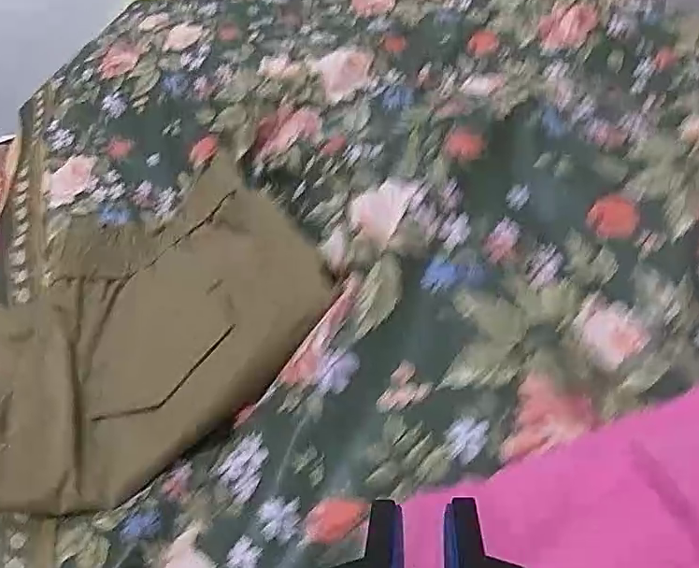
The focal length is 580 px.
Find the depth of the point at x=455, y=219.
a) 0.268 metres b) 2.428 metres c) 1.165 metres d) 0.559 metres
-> a
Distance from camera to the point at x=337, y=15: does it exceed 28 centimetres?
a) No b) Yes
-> b
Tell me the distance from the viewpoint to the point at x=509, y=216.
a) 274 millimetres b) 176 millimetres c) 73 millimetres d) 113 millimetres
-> a
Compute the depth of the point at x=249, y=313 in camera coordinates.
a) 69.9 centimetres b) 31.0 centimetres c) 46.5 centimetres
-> b
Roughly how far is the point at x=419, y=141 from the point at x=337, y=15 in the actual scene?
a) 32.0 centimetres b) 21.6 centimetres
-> a
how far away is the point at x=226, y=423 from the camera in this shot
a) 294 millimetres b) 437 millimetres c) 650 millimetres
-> a
